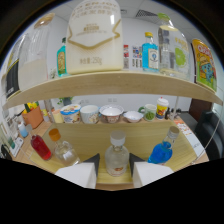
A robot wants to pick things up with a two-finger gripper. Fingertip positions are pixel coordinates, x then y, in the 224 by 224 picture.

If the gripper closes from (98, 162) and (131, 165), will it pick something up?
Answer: No

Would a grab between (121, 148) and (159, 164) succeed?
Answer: No

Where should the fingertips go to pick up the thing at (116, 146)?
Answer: [[102, 151], [131, 152]]

